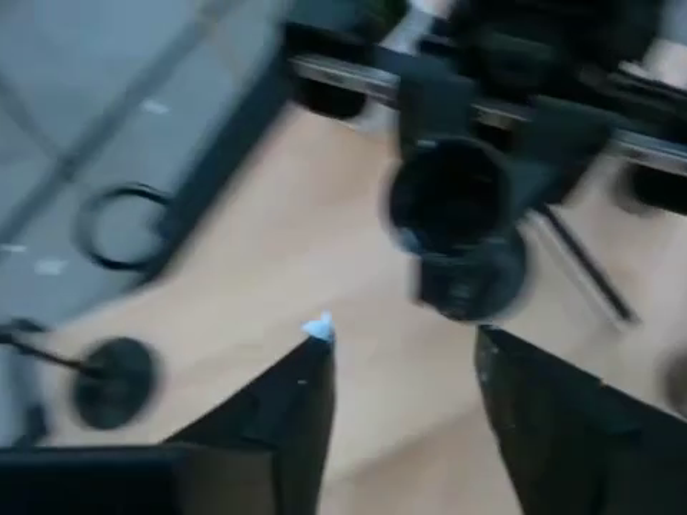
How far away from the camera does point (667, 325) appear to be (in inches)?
19.08

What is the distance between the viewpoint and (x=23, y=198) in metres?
1.713

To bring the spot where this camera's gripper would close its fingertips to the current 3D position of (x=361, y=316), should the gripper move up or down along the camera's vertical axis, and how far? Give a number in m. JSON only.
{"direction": "down", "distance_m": 0.026}

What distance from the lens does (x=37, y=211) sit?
168.3 centimetres

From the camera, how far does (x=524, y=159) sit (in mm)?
158

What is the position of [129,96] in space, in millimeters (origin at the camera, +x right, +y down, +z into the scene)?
(-875, -660, 1921)

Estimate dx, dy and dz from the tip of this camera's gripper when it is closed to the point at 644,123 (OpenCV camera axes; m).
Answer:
(0.095, -0.068, 0.054)

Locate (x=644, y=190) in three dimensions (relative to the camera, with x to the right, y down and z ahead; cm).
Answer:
(12.5, -2.8, 18.7)

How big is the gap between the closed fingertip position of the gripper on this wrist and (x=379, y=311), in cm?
25.4

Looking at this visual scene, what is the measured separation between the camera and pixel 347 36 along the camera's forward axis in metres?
0.177

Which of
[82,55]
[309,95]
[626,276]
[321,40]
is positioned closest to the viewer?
[321,40]

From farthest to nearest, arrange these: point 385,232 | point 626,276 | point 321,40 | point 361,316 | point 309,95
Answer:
1. point 626,276
2. point 385,232
3. point 361,316
4. point 309,95
5. point 321,40

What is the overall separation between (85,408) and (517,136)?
0.334 metres

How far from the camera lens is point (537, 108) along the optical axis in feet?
0.504

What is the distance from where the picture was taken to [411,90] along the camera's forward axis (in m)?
0.166

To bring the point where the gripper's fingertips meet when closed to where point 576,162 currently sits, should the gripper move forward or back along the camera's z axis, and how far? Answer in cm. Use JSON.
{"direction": "forward", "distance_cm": 5.0}

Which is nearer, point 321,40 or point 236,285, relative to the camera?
point 321,40

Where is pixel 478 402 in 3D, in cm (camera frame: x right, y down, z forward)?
(9.7, 10.4, 32.6)

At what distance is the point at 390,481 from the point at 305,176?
1.222ft

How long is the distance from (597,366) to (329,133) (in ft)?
1.419

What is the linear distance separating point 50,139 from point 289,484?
216.6cm

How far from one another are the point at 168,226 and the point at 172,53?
5.761 feet

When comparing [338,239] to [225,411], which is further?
[338,239]

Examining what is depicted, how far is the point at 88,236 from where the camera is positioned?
1.555 m

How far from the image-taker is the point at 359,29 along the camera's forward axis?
0.175 metres

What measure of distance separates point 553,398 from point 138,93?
2168 mm
